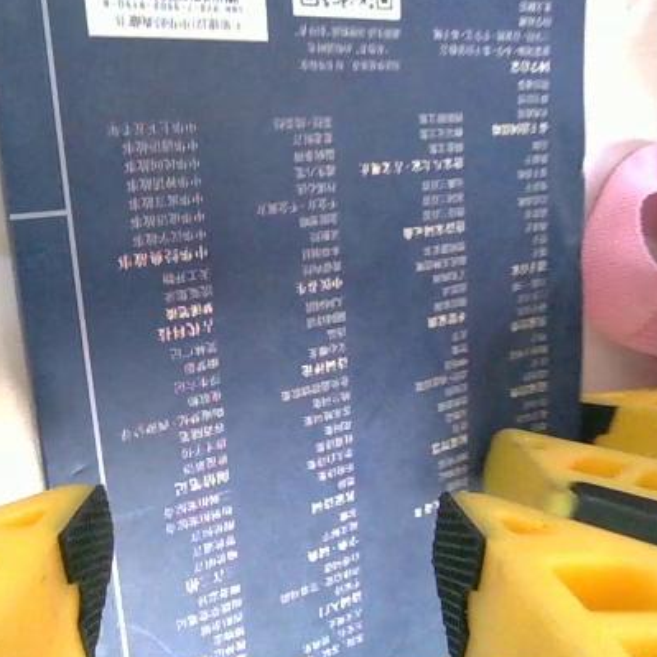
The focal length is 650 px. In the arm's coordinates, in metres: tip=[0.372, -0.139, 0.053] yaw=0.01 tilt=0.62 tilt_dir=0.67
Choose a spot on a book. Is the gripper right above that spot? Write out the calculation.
Book: at (313, 214)
Where the gripper would land: (175, 443)
Error right in the image: about 0.030 m
Error up in the image: about 0.045 m
Image right, in the arm's axes = (cos(yaw), sin(yaw)) = (cos(0.01), sin(0.01)) = (1.000, 0.010)
Image up, in the arm's axes = (-sin(yaw), cos(yaw)) = (-0.010, 1.000)
Move = error right * image right + error up * image up = 0.030 * (1.000, 0.010) + 0.045 * (-0.010, 1.000) = (0.030, 0.045) m
New position = tip + move = (0.372, -0.139) + (0.030, 0.045) = (0.402, -0.094) m
Length of the move = sqrt(0.030^2 + 0.045^2) = 0.054 m
Lined up (within 0.02 m)? 0.054 >= 0.02, so no
